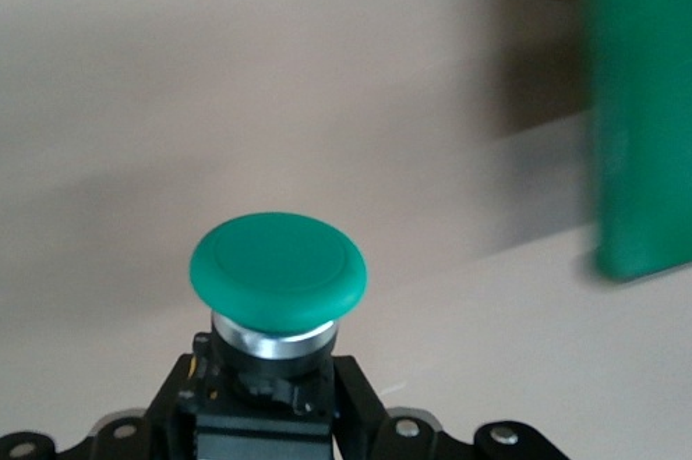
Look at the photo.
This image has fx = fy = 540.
Query: how wide is the green button, more than 0.9 inches?
Result: Yep.
Query: What's the distance from my viewpoint to the green button? (in inches) Reply in plain English.
Result: Depth: 4.5 inches.
